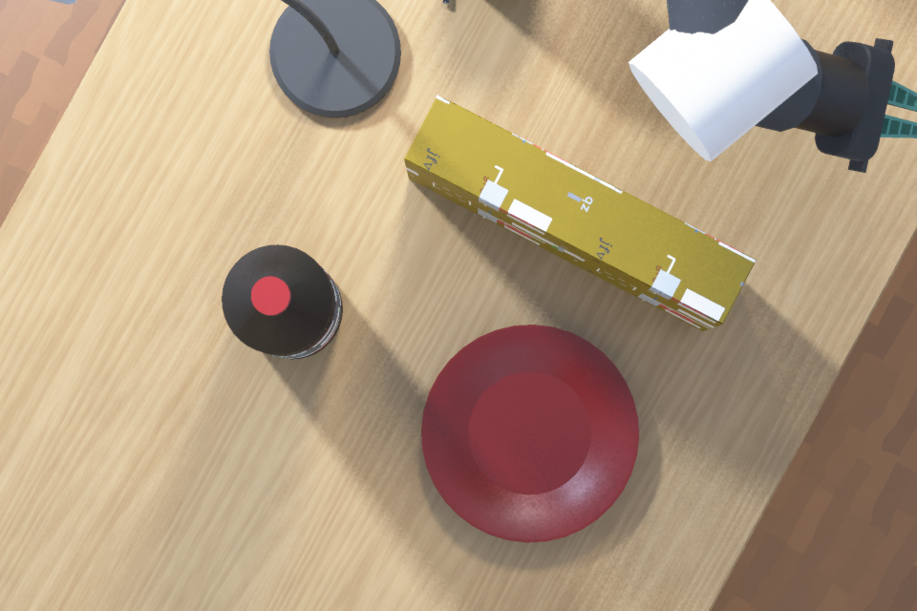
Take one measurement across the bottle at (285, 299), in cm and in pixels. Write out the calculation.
True size ≈ 8.6 cm
Edges: (243, 342), (319, 266)
Size in the image = √((319 − 243)² + (342 − 266)²) = 107 px
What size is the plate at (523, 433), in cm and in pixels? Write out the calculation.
True size ≈ 18.8 cm
Edges: (421, 433), (638, 433)
Size in the image = 638 − 421 = 217 px
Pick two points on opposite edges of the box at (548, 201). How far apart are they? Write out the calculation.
True size ≈ 28.9 cm
Edges: (418, 134), (736, 298)
Size in the image = √((736 − 418)² + (298 − 134)²) = 358 px
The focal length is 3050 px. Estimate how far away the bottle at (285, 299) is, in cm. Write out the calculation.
Distance from the camera = focal length × true size / size in the image = 3050 × 8.6 / 107 = 245.1 cm
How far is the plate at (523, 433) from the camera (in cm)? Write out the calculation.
Distance from the camera = focal length × true size / size in the image = 3050 × 18.8 / 217 = 264.2 cm
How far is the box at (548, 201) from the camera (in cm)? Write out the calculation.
Distance from the camera = focal length × true size / size in the image = 3050 × 28.9 / 358 = 246.2 cm
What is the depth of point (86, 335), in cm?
267.3
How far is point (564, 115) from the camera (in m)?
2.679
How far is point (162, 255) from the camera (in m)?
2.676
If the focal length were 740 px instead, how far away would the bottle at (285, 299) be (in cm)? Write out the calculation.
Distance from the camera = focal length × true size / size in the image = 740 × 8.6 / 107 = 59.5 cm
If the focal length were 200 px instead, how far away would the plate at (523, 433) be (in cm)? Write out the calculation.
Distance from the camera = focal length × true size / size in the image = 200 × 18.8 / 217 = 17.3 cm
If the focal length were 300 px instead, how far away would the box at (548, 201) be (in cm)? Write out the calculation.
Distance from the camera = focal length × true size / size in the image = 300 × 28.9 / 358 = 24.2 cm
